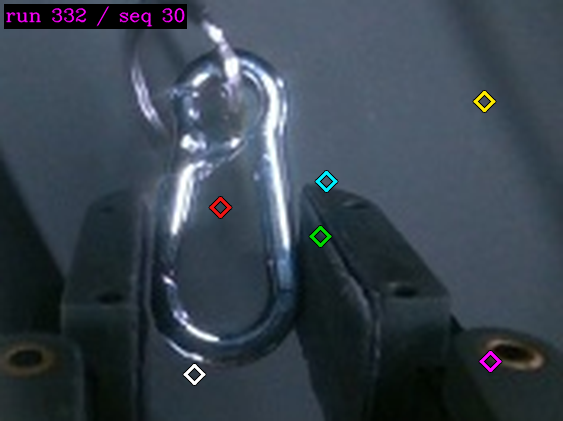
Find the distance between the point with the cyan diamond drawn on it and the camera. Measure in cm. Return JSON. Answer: {"value_cm": 14.1}
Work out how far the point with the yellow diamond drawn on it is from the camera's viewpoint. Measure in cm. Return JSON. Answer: {"value_cm": 14.4}
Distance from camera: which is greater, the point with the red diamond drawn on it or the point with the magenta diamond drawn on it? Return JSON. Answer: {"value": "point with the red diamond drawn on it"}
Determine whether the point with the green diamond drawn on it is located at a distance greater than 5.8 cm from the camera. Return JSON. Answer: {"value": true}
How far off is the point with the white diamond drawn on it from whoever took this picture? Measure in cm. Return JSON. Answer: {"value_cm": 14.1}
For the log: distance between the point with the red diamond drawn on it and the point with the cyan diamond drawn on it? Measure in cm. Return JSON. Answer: {"value_cm": 2.7}
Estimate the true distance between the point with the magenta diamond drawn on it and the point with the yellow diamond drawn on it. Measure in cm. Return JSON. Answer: {"value_cm": 8.3}
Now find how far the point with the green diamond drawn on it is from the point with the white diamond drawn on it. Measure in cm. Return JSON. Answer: {"value_cm": 6.1}
